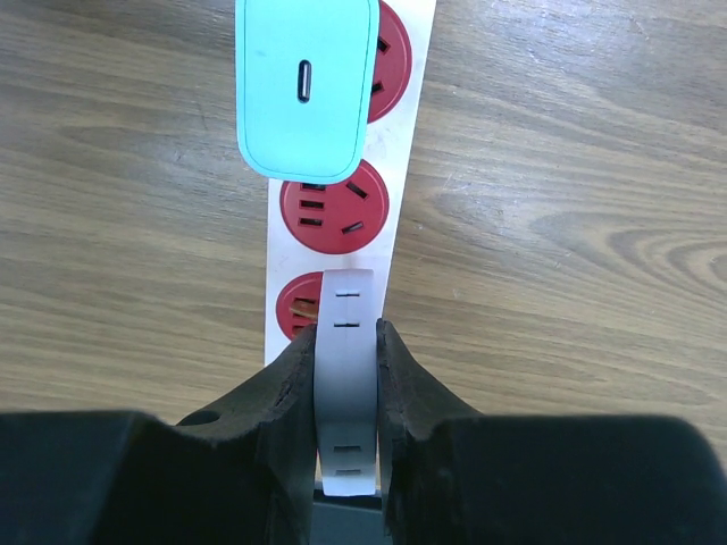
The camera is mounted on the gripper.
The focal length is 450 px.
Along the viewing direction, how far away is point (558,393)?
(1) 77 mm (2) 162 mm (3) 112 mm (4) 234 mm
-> 4
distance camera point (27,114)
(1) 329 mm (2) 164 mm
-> 2
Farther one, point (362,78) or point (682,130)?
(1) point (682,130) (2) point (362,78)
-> 1
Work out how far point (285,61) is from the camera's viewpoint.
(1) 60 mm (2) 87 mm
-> 2
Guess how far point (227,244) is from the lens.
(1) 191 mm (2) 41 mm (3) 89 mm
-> 1
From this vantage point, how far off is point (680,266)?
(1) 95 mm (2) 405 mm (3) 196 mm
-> 3
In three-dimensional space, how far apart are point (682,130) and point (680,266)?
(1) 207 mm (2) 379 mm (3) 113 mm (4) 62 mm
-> 4
